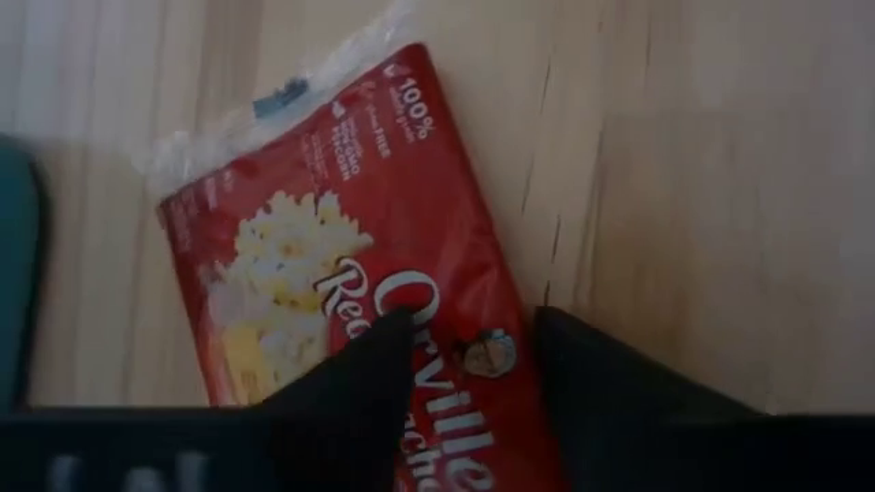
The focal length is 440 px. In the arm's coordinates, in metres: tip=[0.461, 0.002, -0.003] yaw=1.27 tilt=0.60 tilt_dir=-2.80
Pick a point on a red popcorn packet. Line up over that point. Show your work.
Red popcorn packet: pixel (332, 231)
Going straight down, the gripper lands at: (482, 327)
Gap right in the picture: about -0.035 m
Gap up in the picture: about 0.024 m
Picture right, in the arm's axes = (cos(yaw), sin(yaw)) = (cos(1.27), sin(1.27)) = (0.296, 0.955)
Picture up, in the arm's axes = (-sin(yaw), cos(yaw)) = (-0.955, 0.296)
Move = gap right * picture right + gap up * picture up = -0.035 * (0.296, 0.955) + 0.024 * (-0.955, 0.296) = (-0.033, -0.026) m
Target = tip + move = (0.461, 0.002) + (-0.033, -0.026) = (0.428, -0.024) m
Length of the move = sqrt((-0.033)^2 + (-0.026)^2) = 0.042 m
Lined up before moving (within 0.02 m)? 0.042 >= 0.02, so no
